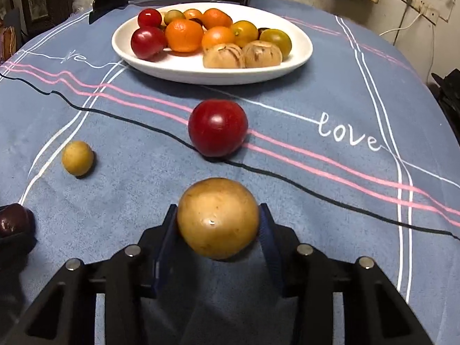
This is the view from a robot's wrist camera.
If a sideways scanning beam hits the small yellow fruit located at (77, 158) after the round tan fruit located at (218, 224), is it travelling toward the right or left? left
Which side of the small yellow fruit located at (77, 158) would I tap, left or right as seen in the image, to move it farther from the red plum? right
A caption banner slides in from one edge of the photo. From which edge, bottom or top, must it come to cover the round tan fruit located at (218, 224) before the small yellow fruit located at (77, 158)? bottom
